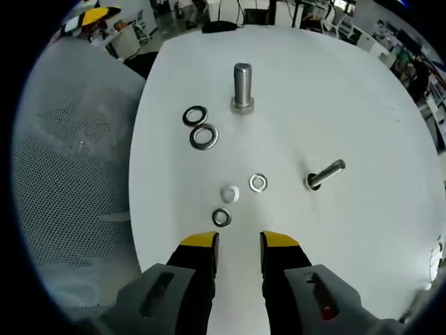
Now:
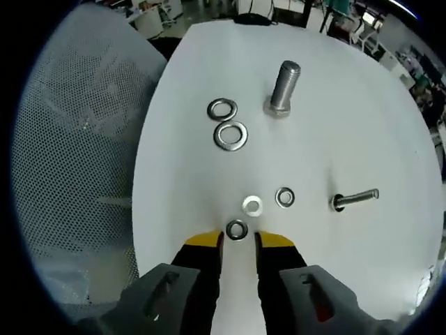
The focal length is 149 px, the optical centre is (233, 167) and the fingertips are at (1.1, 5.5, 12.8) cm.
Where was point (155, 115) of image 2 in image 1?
[140, 130]
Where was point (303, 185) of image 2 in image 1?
[275, 169]
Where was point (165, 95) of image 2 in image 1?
[146, 111]
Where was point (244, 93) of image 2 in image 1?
[213, 97]
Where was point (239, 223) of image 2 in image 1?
[222, 211]
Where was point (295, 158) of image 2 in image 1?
[264, 147]
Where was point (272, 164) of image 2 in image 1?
[243, 155]
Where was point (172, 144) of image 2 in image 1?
[157, 153]
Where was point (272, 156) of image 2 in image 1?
[242, 148]
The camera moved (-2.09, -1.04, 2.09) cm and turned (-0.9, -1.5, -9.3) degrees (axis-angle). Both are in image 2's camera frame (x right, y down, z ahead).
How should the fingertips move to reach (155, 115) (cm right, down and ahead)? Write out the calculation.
Same point in image 1: (140, 130)
Lens distortion: too large to triangulate
Estimated depth ≈ 16.7 cm
Right of the camera ≈ -10.2 cm
Down from the camera ≈ -6.9 cm
From the fingertips = (right, down, depth) - fingertips = (-10.2, -6.9, 16.7) - (1.1, 5.5, 12.8) = (-11.3, -12.4, 3.9) cm
If I closed now, would that point be between the fingertips? no
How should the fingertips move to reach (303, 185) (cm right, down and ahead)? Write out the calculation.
Same point in image 1: (275, 169)
Lens distortion: too large to triangulate
Estimated depth ≈ 13.5 cm
Right of the camera ≈ 6.9 cm
Down from the camera ≈ 1.7 cm
From the fingertips = (right, down, depth) - fingertips = (6.9, 1.7, 13.5) - (1.1, 5.5, 12.8) = (5.8, -3.8, 0.7) cm
If I closed now, would that point be between the fingertips? no
